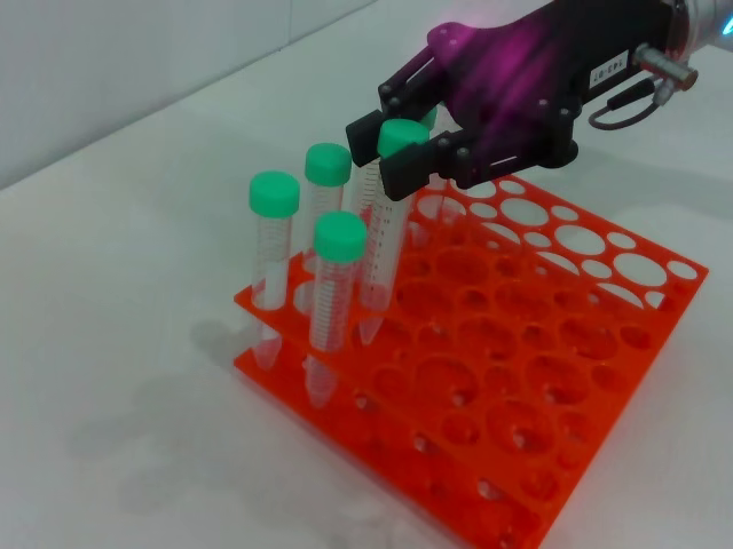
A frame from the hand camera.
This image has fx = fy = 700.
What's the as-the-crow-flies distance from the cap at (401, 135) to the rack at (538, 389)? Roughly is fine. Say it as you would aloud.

fourteen centimetres

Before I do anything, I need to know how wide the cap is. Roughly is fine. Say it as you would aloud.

two centimetres

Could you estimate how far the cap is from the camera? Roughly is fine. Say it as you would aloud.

twenty-eight centimetres

